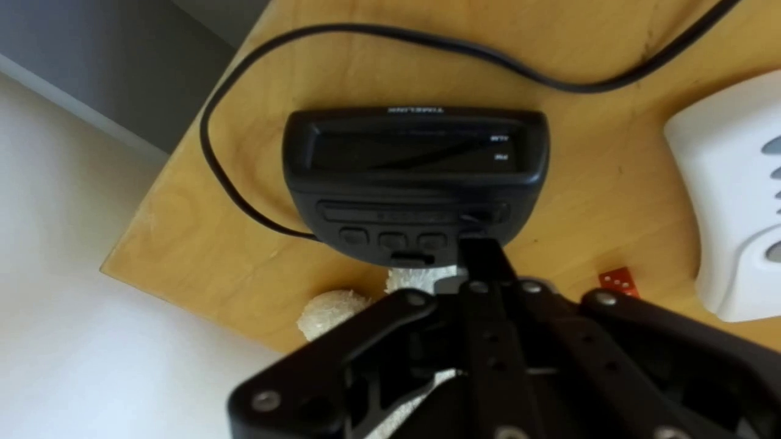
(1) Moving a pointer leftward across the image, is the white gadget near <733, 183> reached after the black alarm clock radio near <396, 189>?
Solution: No
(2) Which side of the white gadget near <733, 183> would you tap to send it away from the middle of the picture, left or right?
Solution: Left
